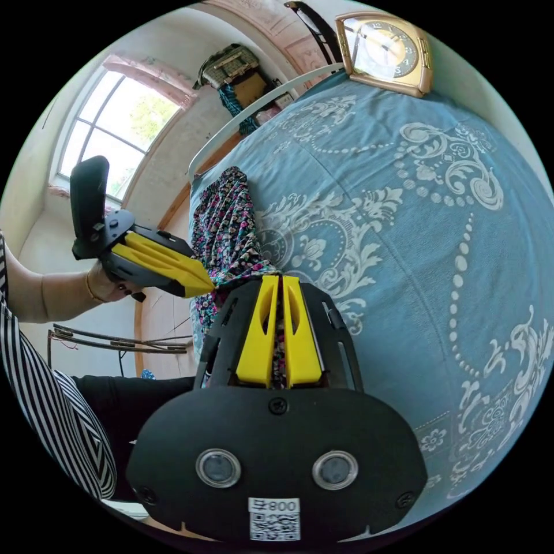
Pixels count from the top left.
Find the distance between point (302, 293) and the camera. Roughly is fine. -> ~4 in
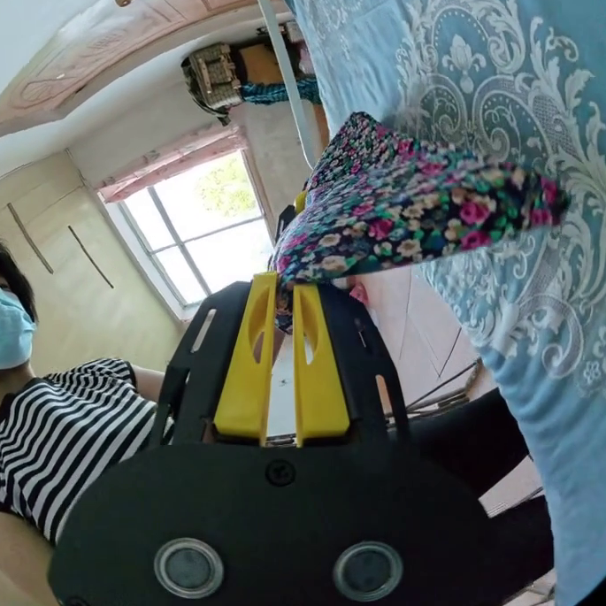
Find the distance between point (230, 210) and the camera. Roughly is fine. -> ~100 in
